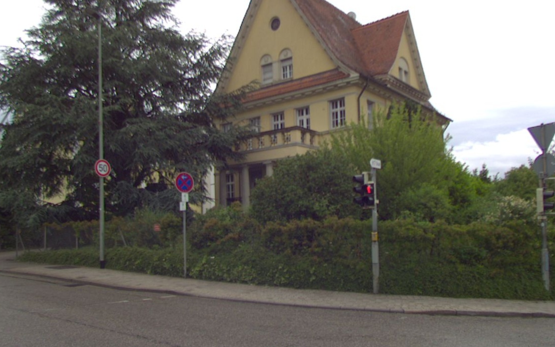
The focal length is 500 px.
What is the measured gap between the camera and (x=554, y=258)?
42.0 feet

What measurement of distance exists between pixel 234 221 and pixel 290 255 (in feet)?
10.5

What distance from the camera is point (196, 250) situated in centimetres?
1482

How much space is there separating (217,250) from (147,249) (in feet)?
9.04

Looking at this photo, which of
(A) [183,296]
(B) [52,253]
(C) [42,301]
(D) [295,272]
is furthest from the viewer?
(B) [52,253]

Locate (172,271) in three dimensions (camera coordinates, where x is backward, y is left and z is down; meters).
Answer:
(-14.89, 3.17, 2.86)

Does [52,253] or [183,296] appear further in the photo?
[52,253]

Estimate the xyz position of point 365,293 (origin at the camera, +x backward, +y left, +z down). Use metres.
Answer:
(-12.19, -2.14, 2.86)

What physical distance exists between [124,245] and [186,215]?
13.8 ft

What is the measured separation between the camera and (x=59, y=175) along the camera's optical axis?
25.9 meters

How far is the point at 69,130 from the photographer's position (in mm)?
20856

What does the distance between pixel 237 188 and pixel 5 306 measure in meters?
22.5

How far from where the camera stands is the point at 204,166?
23.9 meters

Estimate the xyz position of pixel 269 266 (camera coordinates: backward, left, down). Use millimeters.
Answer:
(-13236, 207, 2401)

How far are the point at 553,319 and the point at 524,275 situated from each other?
2787mm

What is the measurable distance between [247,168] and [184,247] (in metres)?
12.5

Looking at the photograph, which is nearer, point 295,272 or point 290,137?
point 295,272

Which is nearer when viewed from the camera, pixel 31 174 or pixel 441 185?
pixel 441 185

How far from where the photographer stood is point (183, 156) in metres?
23.9

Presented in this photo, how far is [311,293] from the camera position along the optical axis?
12231mm

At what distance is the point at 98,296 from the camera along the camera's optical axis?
38.9 ft

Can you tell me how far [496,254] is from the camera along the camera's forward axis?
1258 cm

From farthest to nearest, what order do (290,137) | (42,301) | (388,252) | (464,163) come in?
(290,137) → (464,163) → (388,252) → (42,301)
